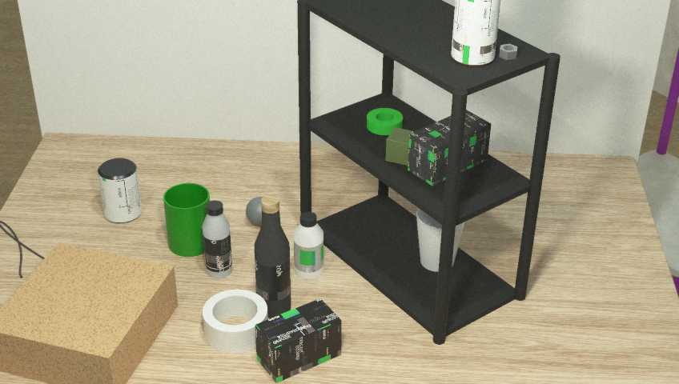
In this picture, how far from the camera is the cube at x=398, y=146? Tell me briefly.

About 1.74 meters.

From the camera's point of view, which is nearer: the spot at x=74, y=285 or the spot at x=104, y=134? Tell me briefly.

It looks like the spot at x=74, y=285 is nearer.

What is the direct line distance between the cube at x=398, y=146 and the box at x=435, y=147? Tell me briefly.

Around 0.10 meters.

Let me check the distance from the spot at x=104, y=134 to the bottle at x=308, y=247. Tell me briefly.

Just about 0.69 meters.

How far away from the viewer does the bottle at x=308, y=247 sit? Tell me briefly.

Approximately 1.84 meters.

